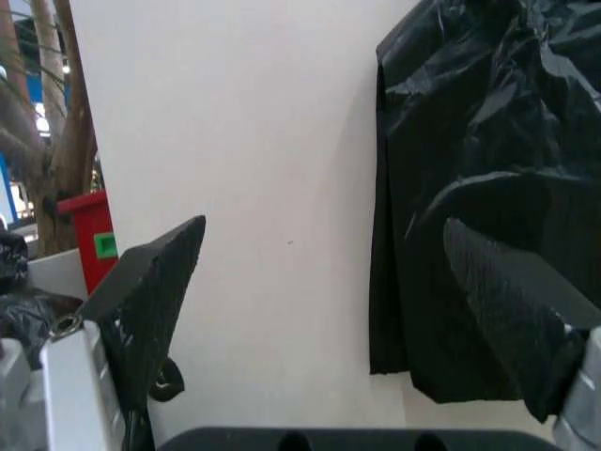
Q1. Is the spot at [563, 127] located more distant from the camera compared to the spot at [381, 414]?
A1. no

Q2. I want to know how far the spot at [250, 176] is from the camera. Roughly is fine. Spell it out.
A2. forty-six centimetres

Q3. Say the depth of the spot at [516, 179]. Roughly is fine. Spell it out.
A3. thirty-eight centimetres

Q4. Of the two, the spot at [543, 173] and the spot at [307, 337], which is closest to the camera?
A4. the spot at [543, 173]

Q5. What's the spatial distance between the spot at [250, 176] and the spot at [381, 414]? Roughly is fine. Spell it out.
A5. thirty-seven centimetres

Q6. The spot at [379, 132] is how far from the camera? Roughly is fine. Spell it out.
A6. forty-one centimetres

